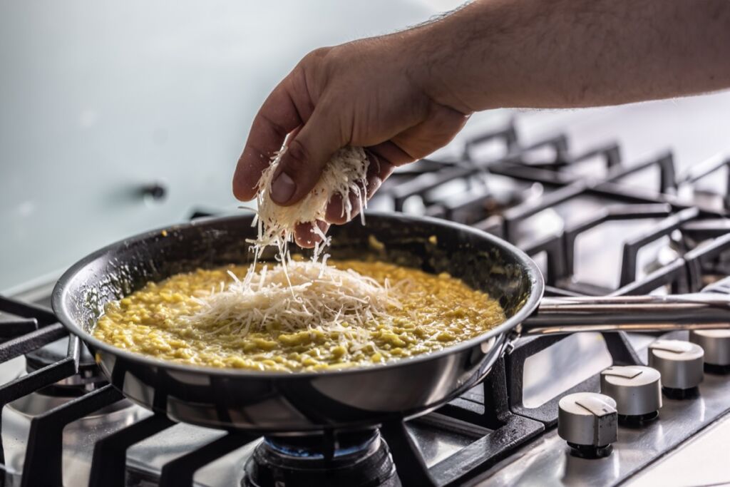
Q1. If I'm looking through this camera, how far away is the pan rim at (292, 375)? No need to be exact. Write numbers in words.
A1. Seven hundred sixty-four millimetres

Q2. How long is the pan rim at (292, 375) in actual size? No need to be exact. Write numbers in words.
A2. Two hundred seventy-five millimetres

